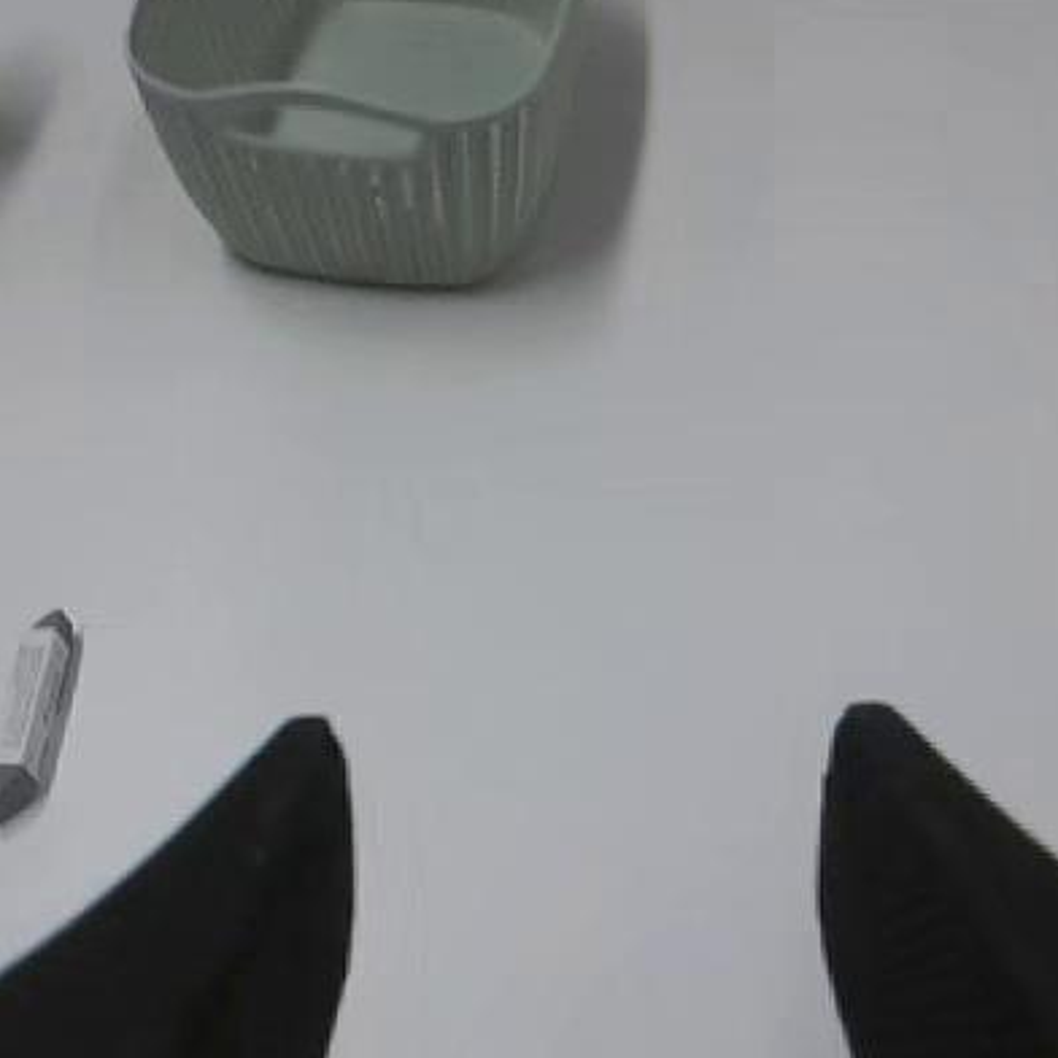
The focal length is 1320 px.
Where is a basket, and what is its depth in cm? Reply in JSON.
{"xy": [346, 47], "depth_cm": 58.5}
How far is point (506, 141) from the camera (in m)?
0.444
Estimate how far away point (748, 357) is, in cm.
49.3
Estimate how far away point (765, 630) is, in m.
0.428
